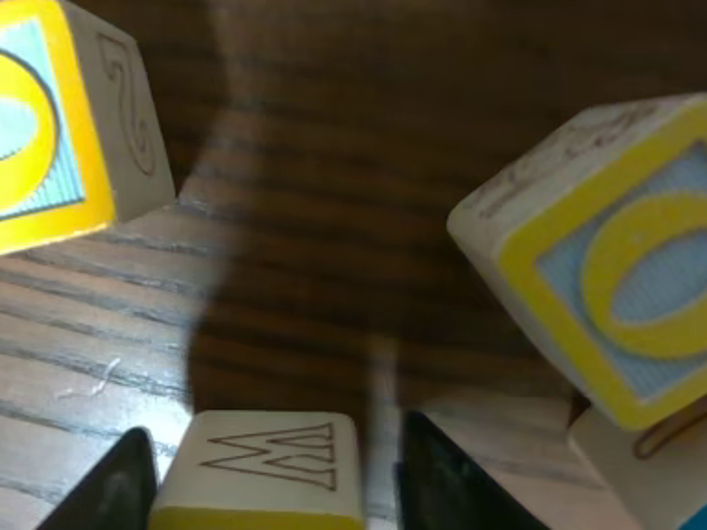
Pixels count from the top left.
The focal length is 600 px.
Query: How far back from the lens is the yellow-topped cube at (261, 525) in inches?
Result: 3.0 inches
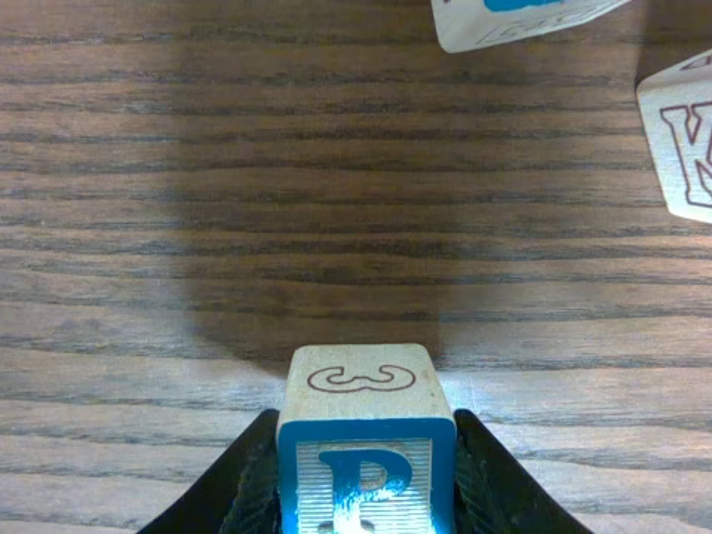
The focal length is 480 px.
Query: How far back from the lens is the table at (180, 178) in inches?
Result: 3.8 inches
